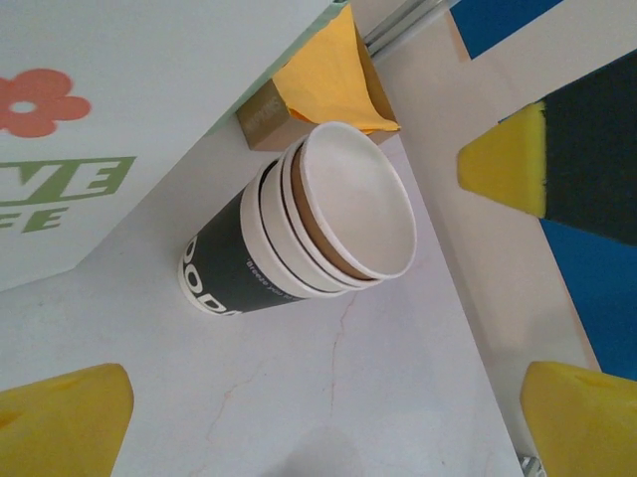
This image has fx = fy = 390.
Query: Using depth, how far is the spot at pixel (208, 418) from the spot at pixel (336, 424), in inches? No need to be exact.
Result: 5 in.
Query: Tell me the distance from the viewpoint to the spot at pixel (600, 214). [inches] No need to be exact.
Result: 4 in.
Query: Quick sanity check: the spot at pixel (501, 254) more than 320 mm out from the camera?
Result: Yes.
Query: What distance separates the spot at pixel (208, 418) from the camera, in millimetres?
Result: 252 mm.
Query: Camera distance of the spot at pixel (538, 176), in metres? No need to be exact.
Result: 0.12 m.
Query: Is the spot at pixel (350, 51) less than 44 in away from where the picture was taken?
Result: Yes.
